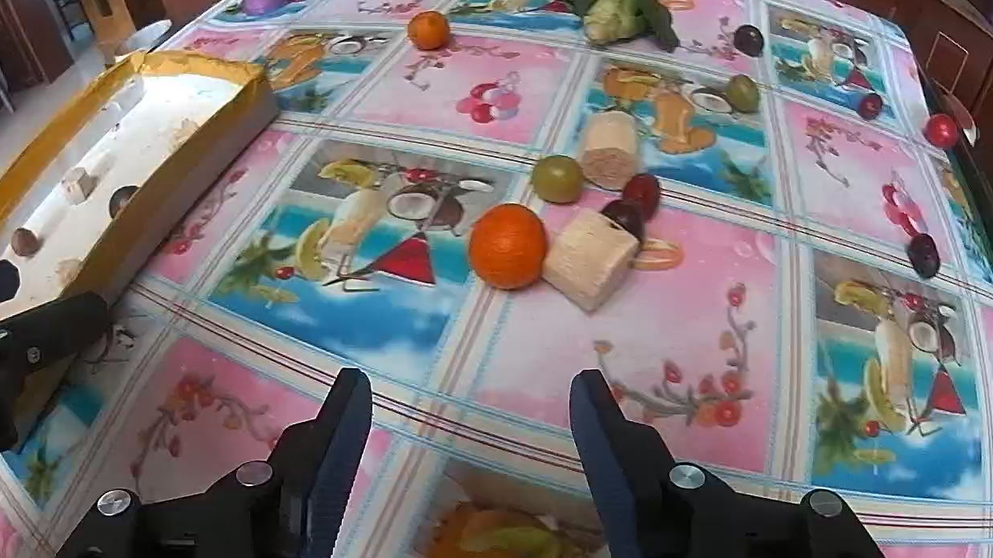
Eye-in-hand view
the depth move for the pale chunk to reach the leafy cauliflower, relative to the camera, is farther
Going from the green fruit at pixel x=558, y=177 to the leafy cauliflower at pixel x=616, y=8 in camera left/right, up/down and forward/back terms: 0.067 meters to the right, 0.145 meters up and 0.090 meters forward.
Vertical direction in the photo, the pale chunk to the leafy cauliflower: up.
